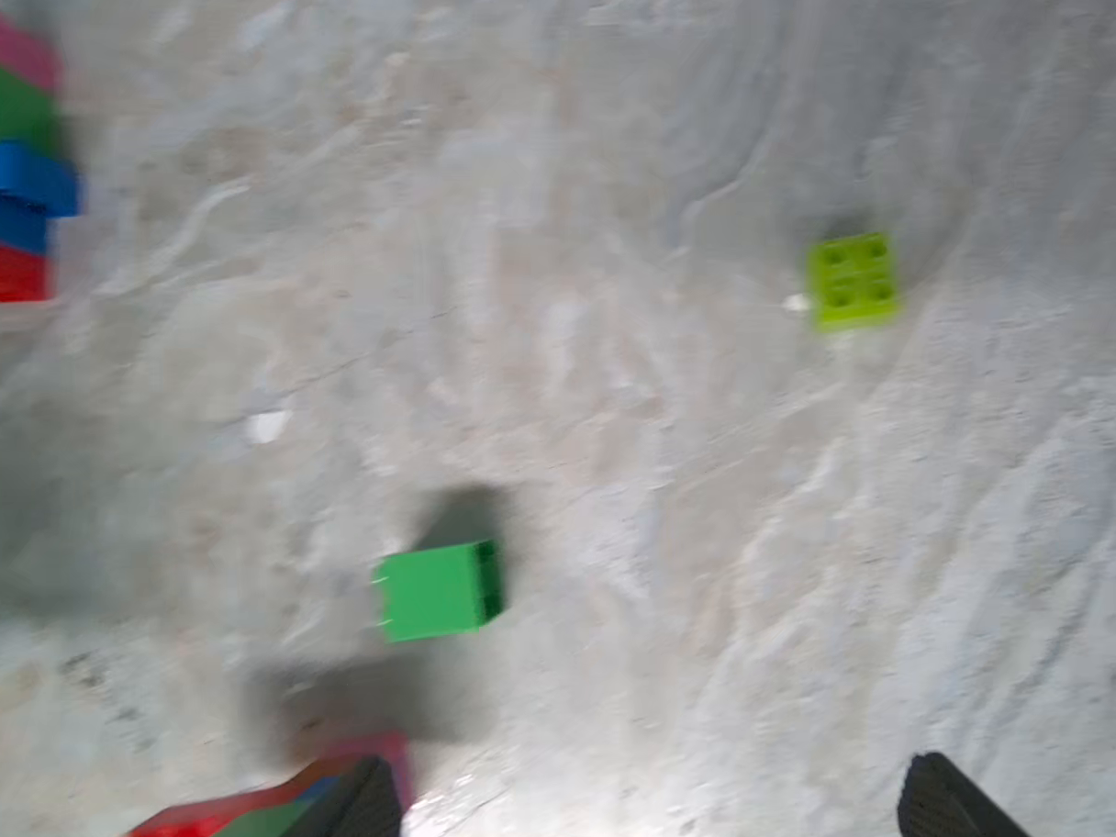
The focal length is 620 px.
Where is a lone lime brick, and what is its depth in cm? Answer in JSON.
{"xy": [853, 281], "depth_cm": 25.0}
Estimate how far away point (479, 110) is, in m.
0.286
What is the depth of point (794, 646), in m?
0.261
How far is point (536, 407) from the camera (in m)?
0.276
